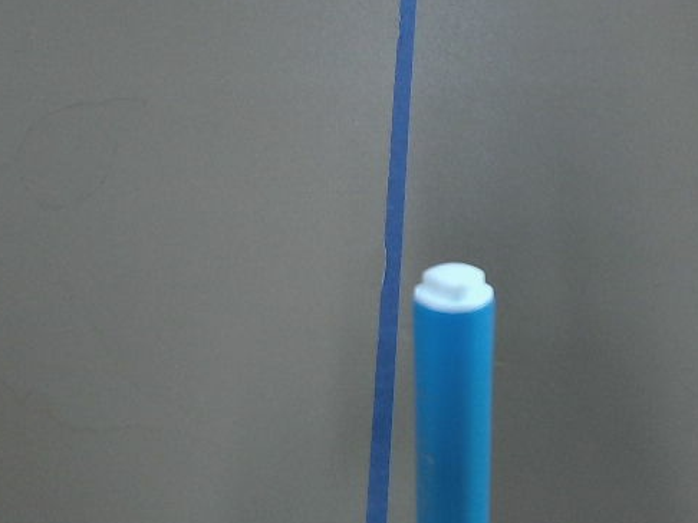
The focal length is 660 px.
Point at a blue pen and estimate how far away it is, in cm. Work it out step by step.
Position in the image: (453, 298)
Opposite edges: (417, 438), (490, 438)
Span in the image = 490 - 417 = 73 px
Real span: about 1.7 cm
Distance = focal length * real span / span in the image = 660 * 1.7 / 73 = 15.4 cm
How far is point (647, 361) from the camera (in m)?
0.335
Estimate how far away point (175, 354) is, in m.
0.354
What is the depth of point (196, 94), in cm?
40.1
